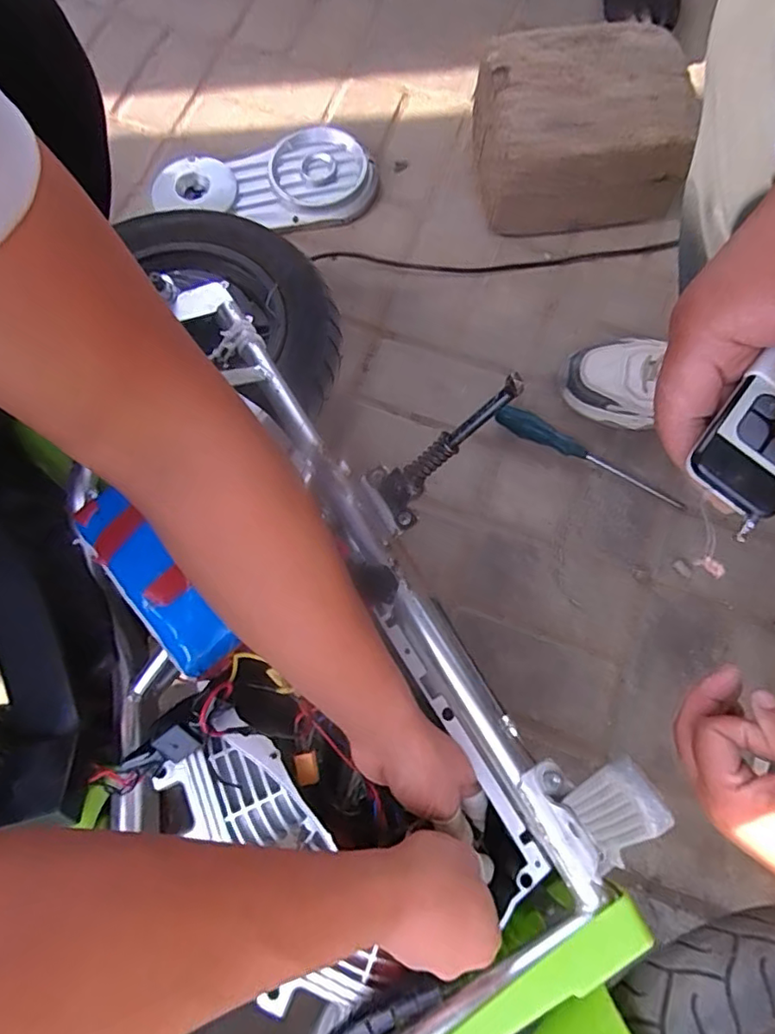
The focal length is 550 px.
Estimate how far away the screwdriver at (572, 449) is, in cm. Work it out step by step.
Edges: (506, 405), (683, 511)
Real size across the line of sight ≈ 24.4 cm
Size in the image = sqrt((683 - 506)^2 + (511 - 405)^2) = 206 px
Depth = focal length * real size / size in the image = 550 * 24.4 / 206 = 65.1 cm
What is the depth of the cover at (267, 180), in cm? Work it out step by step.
Edges: (150, 200), (378, 171)
Real size across the line of sight ≈ 32.0 cm
Size in the image = sqrt((378 - 150)^2 + (200 - 171)^2) = 230 px
Depth = focal length * real size / size in the image = 550 * 32.0 / 230 = 76.5 cm
